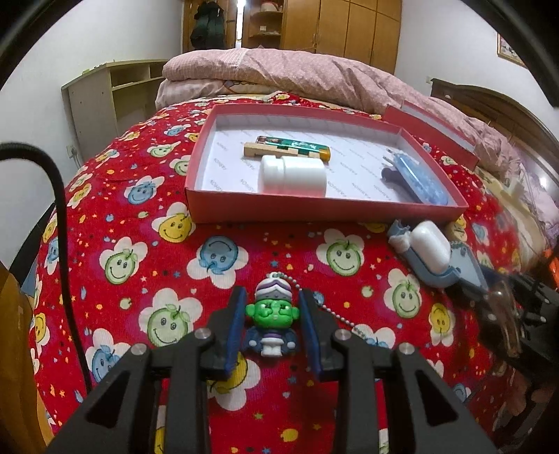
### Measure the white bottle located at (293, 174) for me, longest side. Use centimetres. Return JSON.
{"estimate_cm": 4.4}

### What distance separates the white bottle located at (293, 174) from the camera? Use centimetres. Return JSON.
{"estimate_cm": 13.2}

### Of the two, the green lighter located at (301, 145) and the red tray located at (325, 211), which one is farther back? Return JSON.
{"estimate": "green lighter"}

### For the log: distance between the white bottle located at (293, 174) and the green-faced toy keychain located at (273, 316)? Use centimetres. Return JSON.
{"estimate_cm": 8.7}

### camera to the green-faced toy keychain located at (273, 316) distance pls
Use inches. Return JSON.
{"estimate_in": 4.1}

